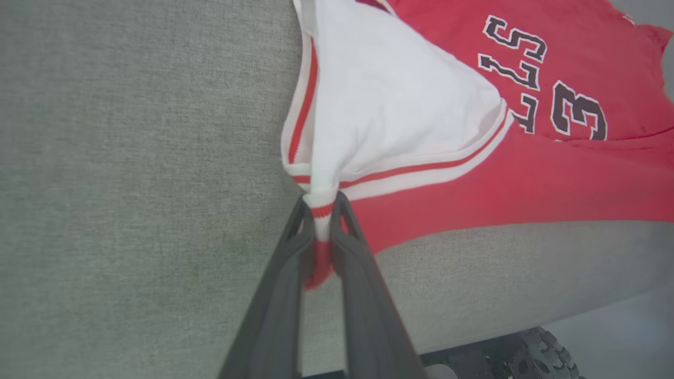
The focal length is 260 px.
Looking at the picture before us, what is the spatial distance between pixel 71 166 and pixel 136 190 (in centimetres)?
3.1

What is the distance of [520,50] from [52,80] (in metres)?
0.304

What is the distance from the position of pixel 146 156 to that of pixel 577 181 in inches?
11.34

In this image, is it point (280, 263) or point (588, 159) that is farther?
point (588, 159)

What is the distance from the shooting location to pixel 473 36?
0.620 feet

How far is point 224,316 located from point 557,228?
257 mm

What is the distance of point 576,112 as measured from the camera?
0.701 feet

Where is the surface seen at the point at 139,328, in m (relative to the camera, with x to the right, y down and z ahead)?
(-0.098, 0.074, 0.124)

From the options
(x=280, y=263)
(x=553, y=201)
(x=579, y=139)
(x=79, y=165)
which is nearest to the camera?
(x=280, y=263)

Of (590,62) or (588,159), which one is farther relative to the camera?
(590,62)

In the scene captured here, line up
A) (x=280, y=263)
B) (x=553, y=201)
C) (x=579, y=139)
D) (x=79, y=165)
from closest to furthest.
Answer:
(x=280, y=263) → (x=79, y=165) → (x=553, y=201) → (x=579, y=139)

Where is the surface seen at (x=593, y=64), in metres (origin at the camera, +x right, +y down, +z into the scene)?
(0.243, -0.110, 0.229)

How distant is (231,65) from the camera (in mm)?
141

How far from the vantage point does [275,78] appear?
0.483ft

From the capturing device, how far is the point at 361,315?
0.060 m

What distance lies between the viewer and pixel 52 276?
4.48 inches

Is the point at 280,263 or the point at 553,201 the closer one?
the point at 280,263

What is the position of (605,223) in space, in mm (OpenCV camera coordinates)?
(253, 40, 229)

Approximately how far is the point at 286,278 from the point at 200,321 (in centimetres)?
10.0

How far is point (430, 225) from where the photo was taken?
0.527ft

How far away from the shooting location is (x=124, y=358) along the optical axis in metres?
0.122

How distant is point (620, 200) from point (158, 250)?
13.57 inches

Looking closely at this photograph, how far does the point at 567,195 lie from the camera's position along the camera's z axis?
0.191 metres
